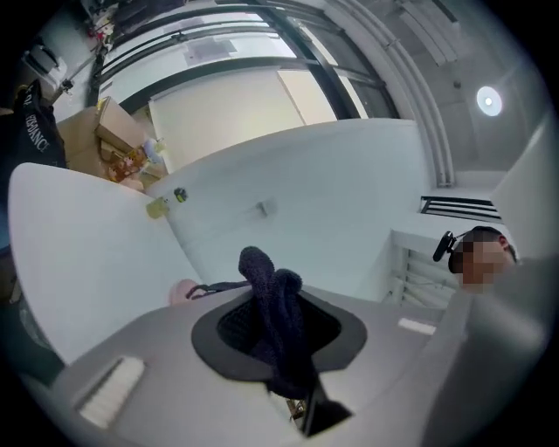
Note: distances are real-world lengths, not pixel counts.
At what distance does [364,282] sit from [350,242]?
1.884 ft

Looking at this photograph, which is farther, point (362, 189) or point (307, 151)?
point (362, 189)

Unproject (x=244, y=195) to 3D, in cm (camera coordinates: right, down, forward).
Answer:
(-16.5, -13.8, 66.1)

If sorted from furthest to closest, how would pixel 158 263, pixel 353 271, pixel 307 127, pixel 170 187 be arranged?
pixel 353 271, pixel 307 127, pixel 170 187, pixel 158 263

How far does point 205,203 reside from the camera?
1.974 ft

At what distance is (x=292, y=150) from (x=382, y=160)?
3.301 ft

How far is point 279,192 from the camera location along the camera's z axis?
72.0 cm

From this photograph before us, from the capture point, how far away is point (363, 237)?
3.300 feet

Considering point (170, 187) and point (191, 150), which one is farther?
point (191, 150)

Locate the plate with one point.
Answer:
(181, 293)

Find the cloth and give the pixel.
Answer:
(272, 300)

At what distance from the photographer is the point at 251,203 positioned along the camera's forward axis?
68.0 cm

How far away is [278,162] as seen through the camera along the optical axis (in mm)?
692

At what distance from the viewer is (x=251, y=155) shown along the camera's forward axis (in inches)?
24.68

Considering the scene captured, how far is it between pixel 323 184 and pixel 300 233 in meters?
0.351

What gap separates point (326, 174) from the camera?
80.5 centimetres

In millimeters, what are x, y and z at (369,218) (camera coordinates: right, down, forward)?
(806, -27, 1004)

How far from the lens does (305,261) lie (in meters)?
0.834

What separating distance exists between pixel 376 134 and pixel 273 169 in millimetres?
1171
